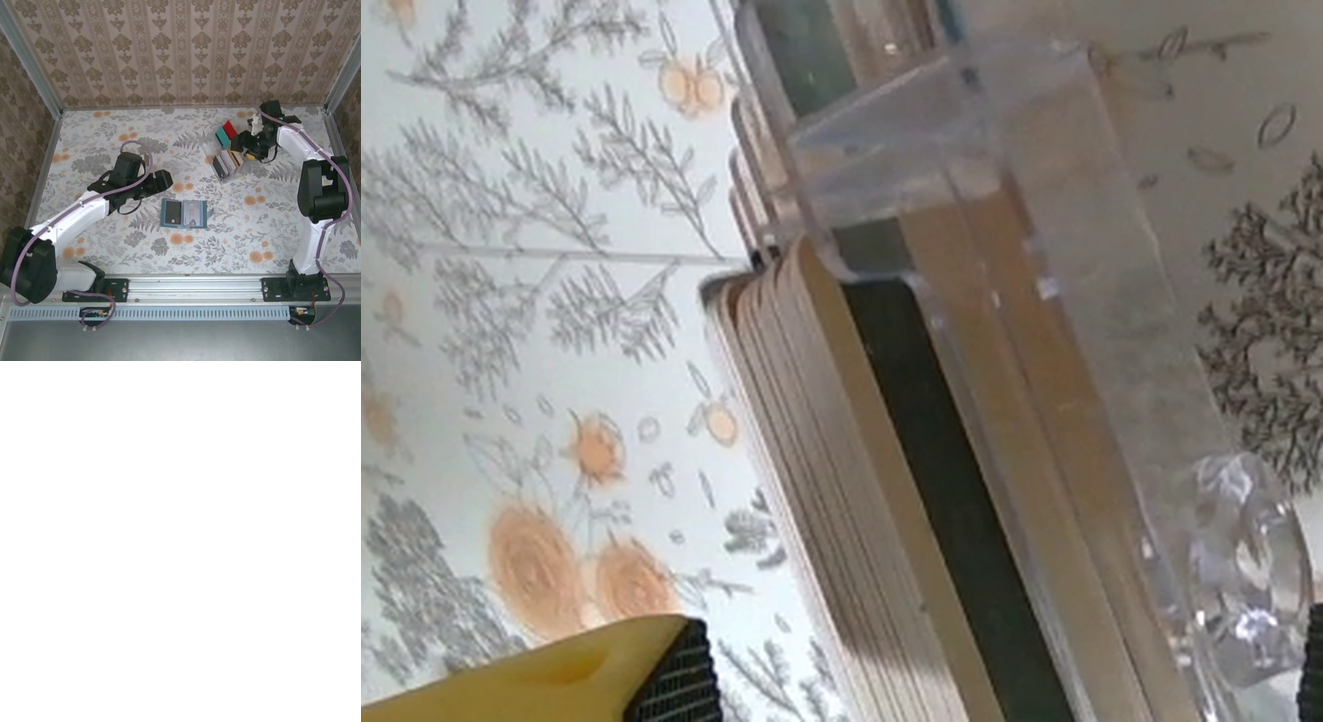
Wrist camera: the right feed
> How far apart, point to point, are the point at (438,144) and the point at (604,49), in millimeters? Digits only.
75
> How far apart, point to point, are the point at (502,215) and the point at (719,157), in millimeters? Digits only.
82
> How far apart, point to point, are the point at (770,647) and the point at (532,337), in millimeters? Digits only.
102
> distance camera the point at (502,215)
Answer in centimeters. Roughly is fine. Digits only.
29
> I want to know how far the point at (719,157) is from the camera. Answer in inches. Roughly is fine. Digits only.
9
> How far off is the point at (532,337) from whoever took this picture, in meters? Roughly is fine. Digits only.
0.29
